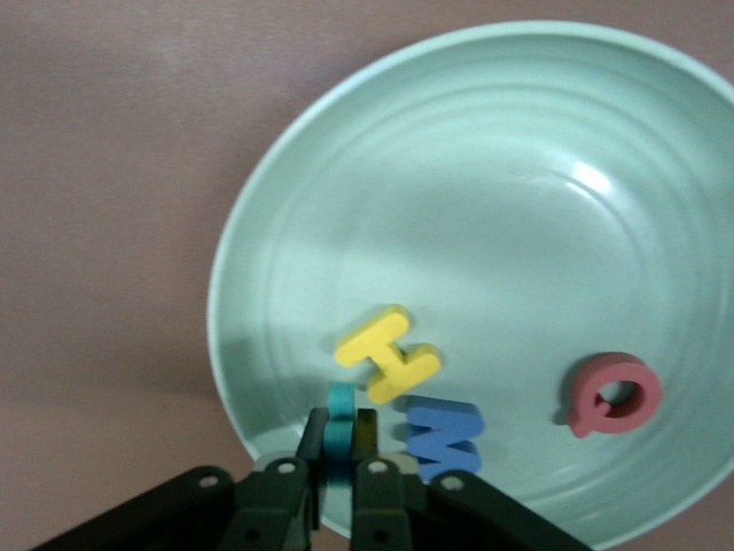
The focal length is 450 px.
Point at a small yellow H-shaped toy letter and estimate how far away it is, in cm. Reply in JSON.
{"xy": [373, 341], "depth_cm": 16.6}
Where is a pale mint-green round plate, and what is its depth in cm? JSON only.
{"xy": [521, 183], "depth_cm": 15.4}
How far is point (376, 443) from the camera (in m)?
0.14
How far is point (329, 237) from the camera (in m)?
0.16
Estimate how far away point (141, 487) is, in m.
0.21
